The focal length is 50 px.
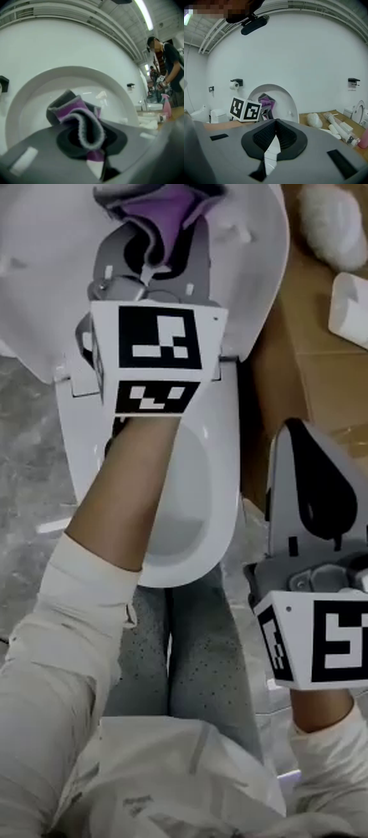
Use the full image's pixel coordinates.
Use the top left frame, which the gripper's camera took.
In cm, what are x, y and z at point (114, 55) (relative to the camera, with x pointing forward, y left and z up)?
(99.1, -48.8, 78.3)

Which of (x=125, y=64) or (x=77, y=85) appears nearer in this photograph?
(x=77, y=85)

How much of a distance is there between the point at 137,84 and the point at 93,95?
6.850ft

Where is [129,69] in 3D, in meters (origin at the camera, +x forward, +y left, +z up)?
(1.343, -1.099, 0.642)

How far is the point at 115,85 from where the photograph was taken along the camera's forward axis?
6.33 inches

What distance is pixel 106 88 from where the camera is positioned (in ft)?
0.556

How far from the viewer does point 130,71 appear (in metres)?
1.384

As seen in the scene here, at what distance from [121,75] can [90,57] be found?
2.208 feet

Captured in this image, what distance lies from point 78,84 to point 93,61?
56.9 centimetres

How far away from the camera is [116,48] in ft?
4.054

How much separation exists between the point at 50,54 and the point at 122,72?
1196 mm

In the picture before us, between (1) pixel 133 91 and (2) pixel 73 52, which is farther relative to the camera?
(1) pixel 133 91

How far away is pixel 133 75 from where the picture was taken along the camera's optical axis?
58.65 inches

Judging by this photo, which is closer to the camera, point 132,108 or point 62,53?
point 132,108

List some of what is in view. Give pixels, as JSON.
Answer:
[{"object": "cloth", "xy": [79, 118]}]

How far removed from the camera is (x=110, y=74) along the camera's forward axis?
2.368 feet

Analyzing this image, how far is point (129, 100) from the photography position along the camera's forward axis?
163 millimetres

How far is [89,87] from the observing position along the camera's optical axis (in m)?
0.157
